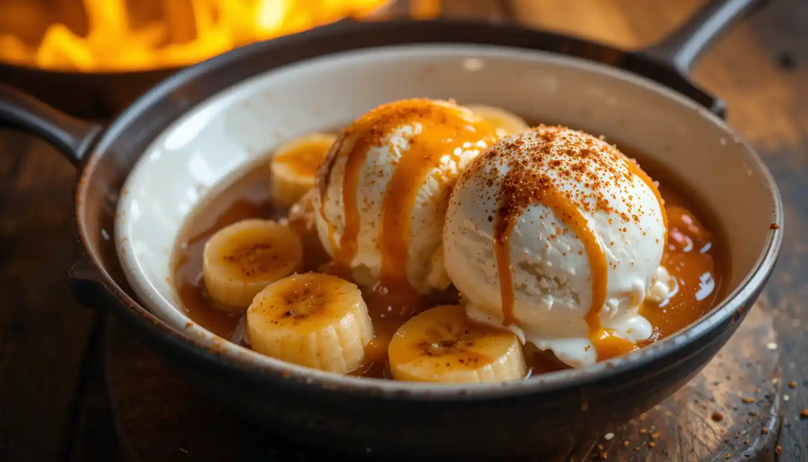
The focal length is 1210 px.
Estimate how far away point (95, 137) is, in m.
0.345
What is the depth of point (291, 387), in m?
0.259
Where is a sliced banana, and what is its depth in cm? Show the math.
Location: (453, 351)
Opposite edges: (390, 344), (523, 357)
Size in pixels = √((523 − 390)² + (357 − 344)²) = 134 px
Real size ≈ 3.2 cm
Distance from the camera = focal length × real size ÷ size in pixels = 1210 × 3.2 ÷ 134 = 28.9 cm
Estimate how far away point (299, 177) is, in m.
0.362
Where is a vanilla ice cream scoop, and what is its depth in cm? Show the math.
Location: (558, 243)
Opposite edges: (490, 149), (633, 346)
Size in pixels = √((633 − 490)² + (346 − 149)²) = 243 px
Real size ≈ 6.0 cm
Distance from the camera = focal length × real size ÷ size in pixels = 1210 × 6.0 ÷ 243 = 29.9 cm
